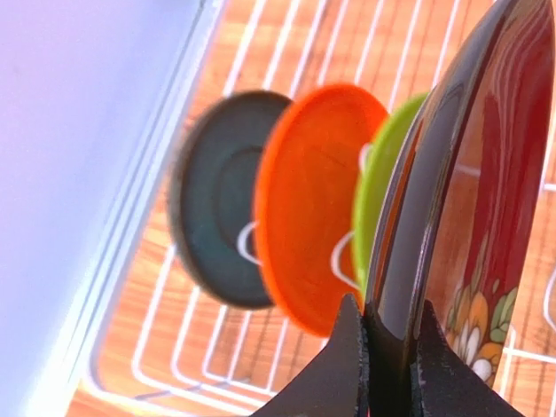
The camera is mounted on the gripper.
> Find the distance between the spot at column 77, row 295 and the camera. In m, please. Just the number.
0.55
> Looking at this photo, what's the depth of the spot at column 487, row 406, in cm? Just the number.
8
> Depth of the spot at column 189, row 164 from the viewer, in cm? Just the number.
33
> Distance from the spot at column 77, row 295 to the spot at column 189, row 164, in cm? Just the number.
27
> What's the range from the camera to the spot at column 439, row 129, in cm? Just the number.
11
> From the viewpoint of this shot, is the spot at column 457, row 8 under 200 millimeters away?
no
